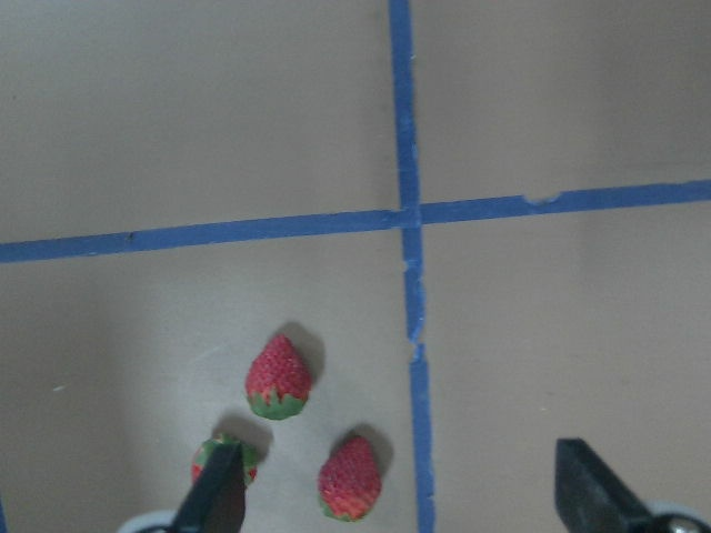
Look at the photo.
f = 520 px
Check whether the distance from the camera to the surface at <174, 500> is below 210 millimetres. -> no
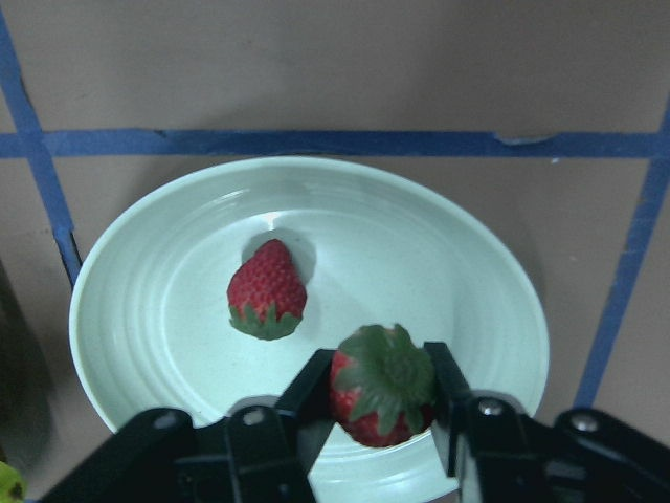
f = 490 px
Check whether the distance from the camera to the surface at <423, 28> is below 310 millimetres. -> yes
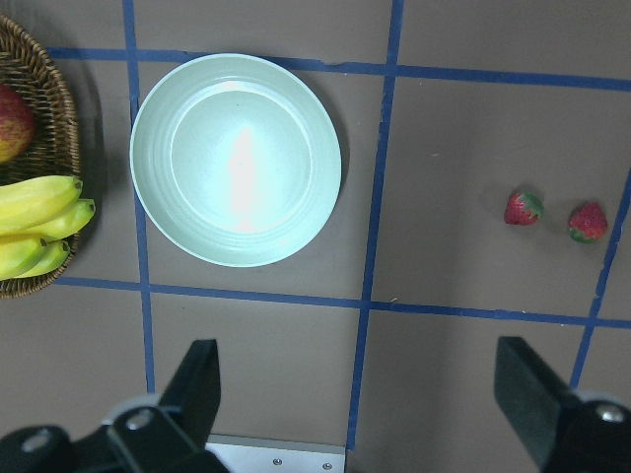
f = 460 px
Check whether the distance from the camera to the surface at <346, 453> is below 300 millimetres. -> no
